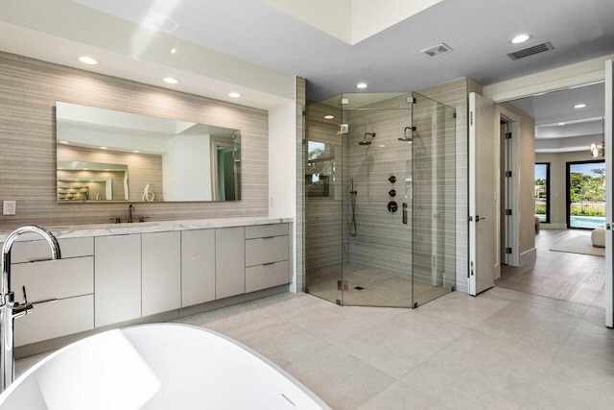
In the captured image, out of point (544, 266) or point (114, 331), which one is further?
point (544, 266)

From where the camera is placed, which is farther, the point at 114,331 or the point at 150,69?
the point at 150,69

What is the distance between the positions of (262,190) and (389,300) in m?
2.03

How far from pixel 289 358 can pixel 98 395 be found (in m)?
1.17

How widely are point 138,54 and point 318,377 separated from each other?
9.27ft

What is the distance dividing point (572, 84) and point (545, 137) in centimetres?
632

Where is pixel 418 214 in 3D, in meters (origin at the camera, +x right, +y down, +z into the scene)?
(1.32, 0.11, 3.65)

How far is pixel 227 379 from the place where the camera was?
145cm

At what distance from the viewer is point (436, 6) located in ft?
7.39

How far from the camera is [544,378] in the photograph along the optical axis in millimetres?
1961

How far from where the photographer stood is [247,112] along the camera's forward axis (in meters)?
3.88

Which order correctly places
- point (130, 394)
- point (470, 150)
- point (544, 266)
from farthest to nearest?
point (544, 266) > point (470, 150) > point (130, 394)

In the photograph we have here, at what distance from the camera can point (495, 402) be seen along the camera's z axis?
5.69 ft

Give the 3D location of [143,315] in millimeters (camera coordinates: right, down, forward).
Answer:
(-1409, 950, 2654)

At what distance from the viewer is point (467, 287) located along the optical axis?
3.69 m

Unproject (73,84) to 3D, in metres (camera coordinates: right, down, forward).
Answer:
(-2.05, -1.06, 2.71)

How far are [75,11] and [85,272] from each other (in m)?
1.95

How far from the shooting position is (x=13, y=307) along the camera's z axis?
1160 millimetres

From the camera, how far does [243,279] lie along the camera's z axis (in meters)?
3.28

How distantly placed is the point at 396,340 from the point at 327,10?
282cm

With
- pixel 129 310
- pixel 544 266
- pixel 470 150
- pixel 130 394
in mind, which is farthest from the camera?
pixel 544 266

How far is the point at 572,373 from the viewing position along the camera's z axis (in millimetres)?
2025

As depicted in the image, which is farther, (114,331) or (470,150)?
(470,150)
